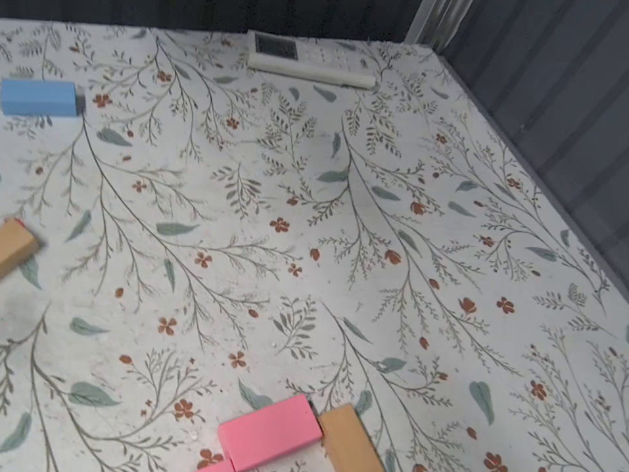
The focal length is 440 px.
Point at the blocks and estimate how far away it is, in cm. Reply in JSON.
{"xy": [269, 444], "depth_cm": 27.1}
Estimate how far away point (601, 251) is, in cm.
51.3
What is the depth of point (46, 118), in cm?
39.5
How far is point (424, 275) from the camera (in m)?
0.40
